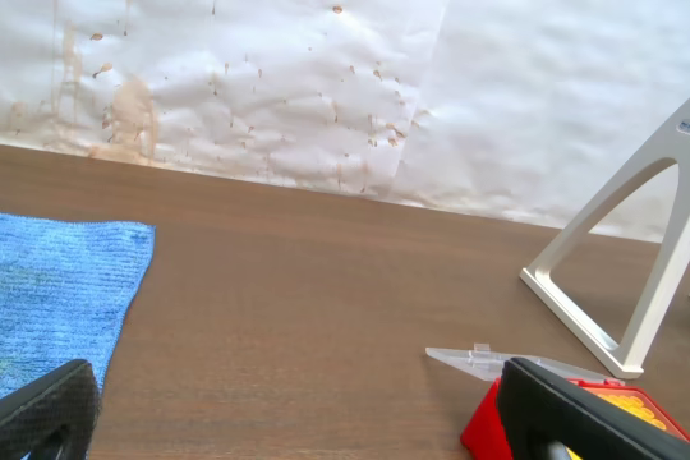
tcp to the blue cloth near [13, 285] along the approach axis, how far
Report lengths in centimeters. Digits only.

19.4

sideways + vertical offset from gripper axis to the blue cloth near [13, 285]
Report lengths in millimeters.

left by 237, down by 115

